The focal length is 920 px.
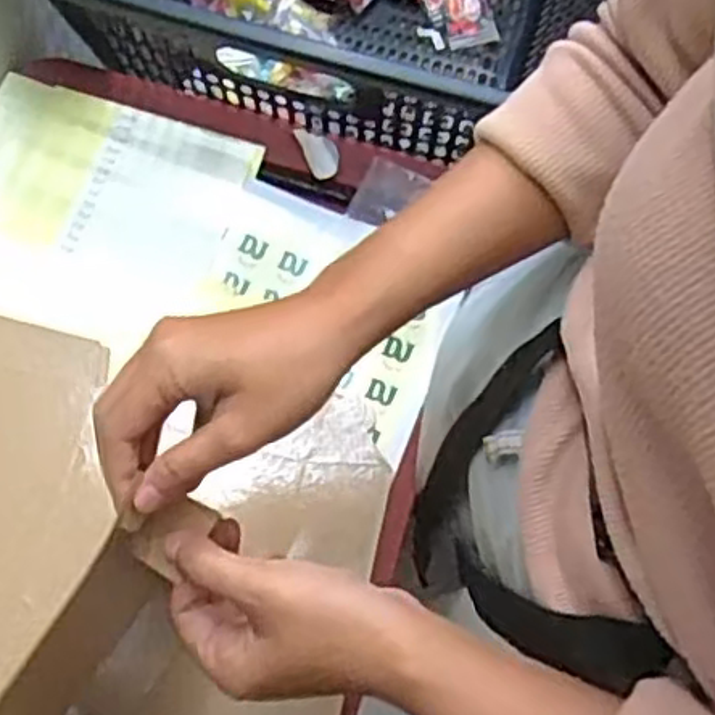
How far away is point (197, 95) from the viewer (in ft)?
2.194

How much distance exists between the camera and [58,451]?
1.981 feet

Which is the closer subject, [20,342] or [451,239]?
[451,239]

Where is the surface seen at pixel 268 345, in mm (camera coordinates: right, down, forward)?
(-37, -6, 377)

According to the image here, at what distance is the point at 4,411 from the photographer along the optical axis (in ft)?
1.997

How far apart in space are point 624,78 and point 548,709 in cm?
24.8

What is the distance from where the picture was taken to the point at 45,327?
24.28 inches

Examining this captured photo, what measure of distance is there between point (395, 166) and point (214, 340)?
32.0 centimetres

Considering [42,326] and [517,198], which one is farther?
[42,326]

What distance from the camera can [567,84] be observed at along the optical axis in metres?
0.393

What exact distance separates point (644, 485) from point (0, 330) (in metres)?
0.450

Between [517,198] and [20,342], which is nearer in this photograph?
[517,198]

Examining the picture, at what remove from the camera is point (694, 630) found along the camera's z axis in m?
0.335

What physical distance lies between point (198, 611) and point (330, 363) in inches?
4.81

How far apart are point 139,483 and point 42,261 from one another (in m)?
0.301

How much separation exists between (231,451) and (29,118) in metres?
0.398

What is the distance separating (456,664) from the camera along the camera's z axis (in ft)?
1.201

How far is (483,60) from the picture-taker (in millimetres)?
922

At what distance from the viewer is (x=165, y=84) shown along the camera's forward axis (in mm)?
664

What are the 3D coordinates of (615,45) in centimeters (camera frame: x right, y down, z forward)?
(11.2, -13.5, 38.4)

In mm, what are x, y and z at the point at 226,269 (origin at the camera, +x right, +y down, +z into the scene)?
(-93, -64, 644)
